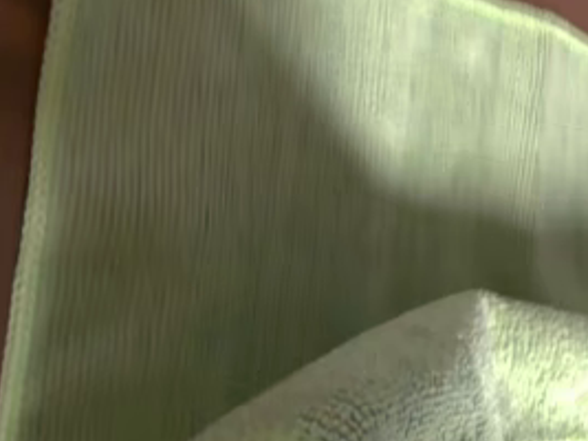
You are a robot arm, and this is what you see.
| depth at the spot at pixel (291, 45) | 8in. |
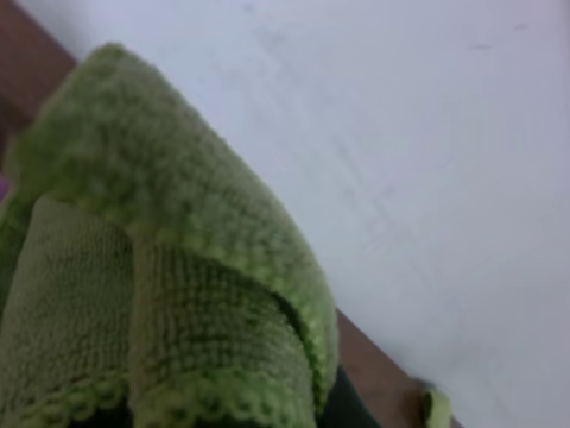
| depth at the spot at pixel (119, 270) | 3in. |
